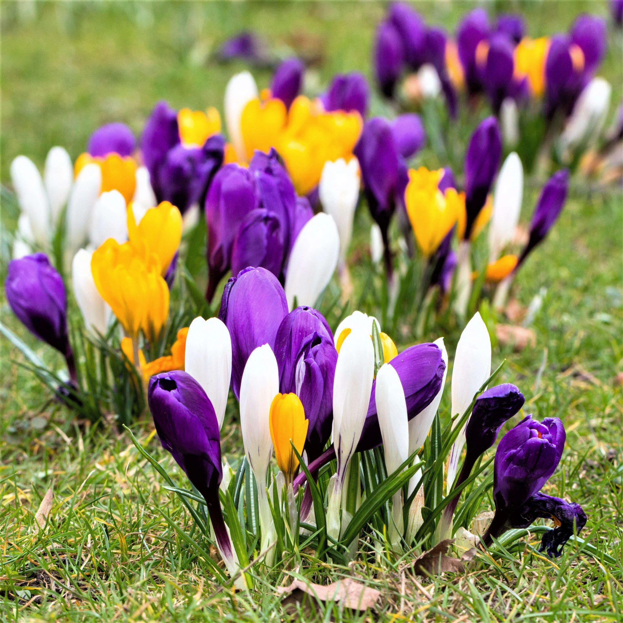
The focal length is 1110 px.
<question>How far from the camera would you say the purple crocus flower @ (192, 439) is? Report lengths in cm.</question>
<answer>50.1 cm, roughly.</answer>
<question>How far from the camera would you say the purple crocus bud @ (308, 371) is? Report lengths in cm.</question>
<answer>51.1 cm, roughly.</answer>
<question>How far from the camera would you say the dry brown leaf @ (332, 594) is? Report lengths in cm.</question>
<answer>52.2 cm, roughly.</answer>
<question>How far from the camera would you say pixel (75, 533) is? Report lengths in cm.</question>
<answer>58.8 cm, roughly.</answer>
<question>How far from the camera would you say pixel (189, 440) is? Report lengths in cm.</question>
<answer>50.1 cm, roughly.</answer>
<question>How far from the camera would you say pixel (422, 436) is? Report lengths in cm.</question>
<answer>54.1 cm, roughly.</answer>
